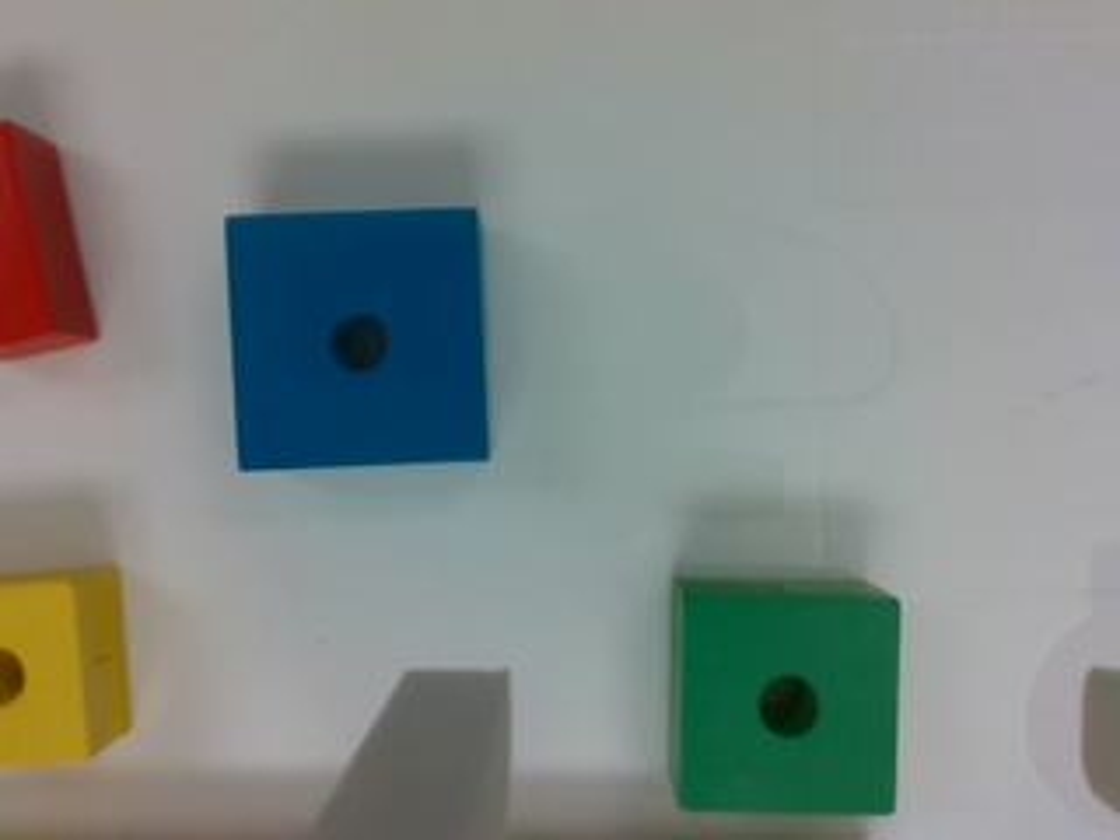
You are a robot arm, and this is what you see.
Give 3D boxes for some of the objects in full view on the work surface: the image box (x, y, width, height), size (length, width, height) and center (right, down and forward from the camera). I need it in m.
- blue cube: [228, 210, 262, 259], [0.068, 0.068, 0.029], [-0.055, -0.022, 0.307] m
- green cube: [672, 581, 228, 235], [0.062, 0.061, 0.031], [0.062, 0.076, 0.309] m

